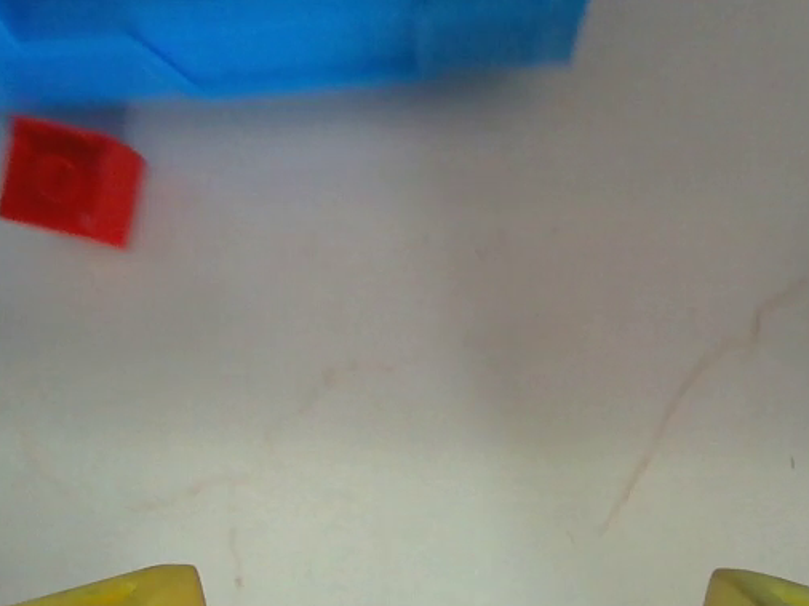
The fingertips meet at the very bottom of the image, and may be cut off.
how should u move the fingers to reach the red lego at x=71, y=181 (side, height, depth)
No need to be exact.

12 centimeters to the left / 4 centimeters up / 12 centimeters forward

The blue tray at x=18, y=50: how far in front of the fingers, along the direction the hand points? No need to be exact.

10 centimeters

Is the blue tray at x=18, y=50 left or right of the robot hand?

left

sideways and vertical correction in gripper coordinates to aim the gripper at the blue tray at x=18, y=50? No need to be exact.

11 centimeters to the left / 7 centimeters up

